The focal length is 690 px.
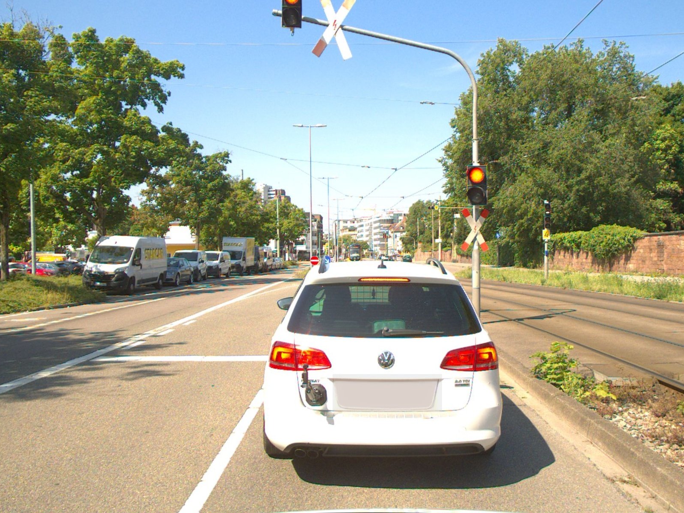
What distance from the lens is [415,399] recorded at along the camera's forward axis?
4654 mm

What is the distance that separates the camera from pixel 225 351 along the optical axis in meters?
11.0

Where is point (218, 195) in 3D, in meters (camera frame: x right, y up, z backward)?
(-9.91, 4.70, -55.85)

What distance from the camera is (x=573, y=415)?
6.29 meters

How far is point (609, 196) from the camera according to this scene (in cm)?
4974

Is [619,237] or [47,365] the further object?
[619,237]

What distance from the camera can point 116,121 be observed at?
109ft

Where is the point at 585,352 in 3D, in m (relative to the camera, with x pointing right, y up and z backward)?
(3.37, -1.26, -9.44)

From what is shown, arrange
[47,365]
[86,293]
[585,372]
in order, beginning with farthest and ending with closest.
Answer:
1. [86,293]
2. [47,365]
3. [585,372]

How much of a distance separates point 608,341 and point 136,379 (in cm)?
693

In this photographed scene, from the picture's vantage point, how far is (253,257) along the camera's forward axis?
63099 mm

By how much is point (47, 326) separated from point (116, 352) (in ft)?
19.9

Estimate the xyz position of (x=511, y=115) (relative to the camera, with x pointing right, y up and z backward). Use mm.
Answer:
(13567, 10758, -54697)

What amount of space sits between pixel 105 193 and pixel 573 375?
3041cm

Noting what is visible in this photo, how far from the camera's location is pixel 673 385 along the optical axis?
24.5 ft

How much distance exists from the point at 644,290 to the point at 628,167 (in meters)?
33.0

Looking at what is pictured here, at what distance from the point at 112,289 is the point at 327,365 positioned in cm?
2718

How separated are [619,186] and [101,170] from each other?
119 ft

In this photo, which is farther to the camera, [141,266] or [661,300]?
[141,266]

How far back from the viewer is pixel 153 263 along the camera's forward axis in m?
33.3

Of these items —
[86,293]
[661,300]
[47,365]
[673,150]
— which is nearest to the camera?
[47,365]

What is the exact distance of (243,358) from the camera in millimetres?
10247

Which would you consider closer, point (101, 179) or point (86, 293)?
point (86, 293)
